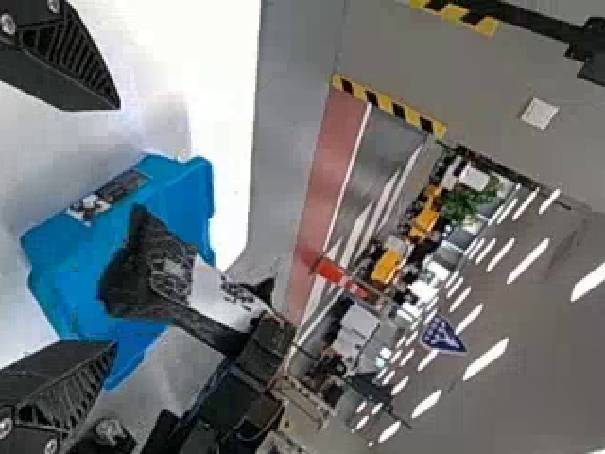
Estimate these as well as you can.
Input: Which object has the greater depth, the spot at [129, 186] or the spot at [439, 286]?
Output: It's the spot at [439, 286].
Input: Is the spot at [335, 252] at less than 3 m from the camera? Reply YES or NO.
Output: NO
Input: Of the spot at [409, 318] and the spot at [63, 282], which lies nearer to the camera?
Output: Going with the spot at [63, 282].
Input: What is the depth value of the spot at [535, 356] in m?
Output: Maybe 4.72 m.
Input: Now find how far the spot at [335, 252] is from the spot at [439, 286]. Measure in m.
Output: Somewhere around 4.93 m.
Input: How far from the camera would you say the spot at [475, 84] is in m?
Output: I'd say 2.22 m.
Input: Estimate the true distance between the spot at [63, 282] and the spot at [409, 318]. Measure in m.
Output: Approximately 9.79 m.
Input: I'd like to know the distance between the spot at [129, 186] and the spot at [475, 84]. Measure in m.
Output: Around 2.21 m, point to point.
